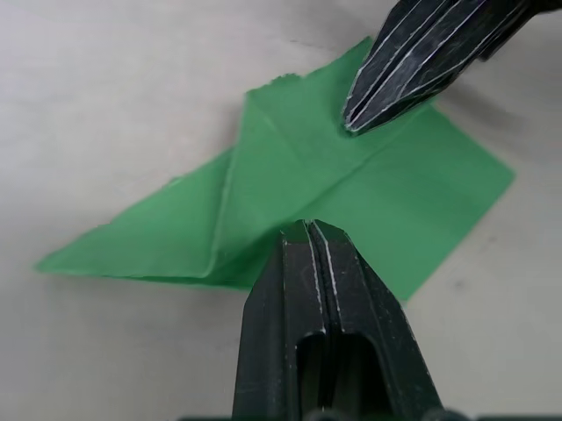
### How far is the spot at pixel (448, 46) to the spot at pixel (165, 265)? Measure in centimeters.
approx. 11.5 centimeters

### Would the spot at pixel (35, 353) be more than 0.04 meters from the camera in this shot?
yes

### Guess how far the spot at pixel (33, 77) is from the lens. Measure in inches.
approx. 4.8 inches

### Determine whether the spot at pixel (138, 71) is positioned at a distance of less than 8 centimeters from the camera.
no

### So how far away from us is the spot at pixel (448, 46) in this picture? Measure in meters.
approx. 0.115 meters

